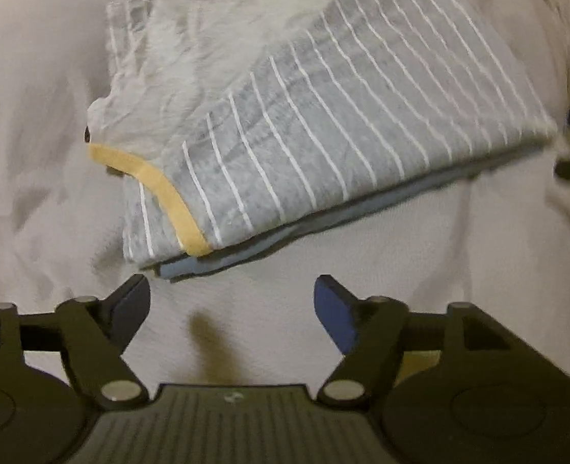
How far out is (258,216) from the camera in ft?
0.67

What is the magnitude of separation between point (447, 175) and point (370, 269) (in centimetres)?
8.5

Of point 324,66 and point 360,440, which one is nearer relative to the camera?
point 360,440

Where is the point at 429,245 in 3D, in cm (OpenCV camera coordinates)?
(8.6, 0.9, 21.7)

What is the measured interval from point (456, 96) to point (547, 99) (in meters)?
0.14

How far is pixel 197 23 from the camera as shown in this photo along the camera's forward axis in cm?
28.3

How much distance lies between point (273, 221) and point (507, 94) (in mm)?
218

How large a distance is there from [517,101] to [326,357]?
0.24 metres

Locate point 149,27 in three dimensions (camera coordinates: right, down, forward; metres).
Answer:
(-0.113, -0.174, 0.278)

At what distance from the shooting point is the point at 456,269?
0.21 m

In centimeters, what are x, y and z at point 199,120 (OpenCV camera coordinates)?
(-5.6, -7.3, 23.9)

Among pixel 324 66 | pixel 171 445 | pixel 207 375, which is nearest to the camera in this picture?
pixel 171 445

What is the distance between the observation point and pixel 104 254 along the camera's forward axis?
0.22 meters

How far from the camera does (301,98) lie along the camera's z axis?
0.24 metres

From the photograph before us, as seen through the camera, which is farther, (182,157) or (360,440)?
(182,157)

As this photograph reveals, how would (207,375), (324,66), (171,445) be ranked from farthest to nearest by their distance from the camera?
(324,66) > (207,375) > (171,445)

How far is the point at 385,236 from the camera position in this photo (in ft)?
0.73

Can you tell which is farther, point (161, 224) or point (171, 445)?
point (161, 224)

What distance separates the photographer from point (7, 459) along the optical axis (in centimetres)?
3.8

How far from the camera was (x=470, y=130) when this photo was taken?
0.23 meters

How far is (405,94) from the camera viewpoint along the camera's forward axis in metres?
0.25

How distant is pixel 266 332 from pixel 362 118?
0.14 meters

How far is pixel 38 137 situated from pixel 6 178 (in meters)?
0.04
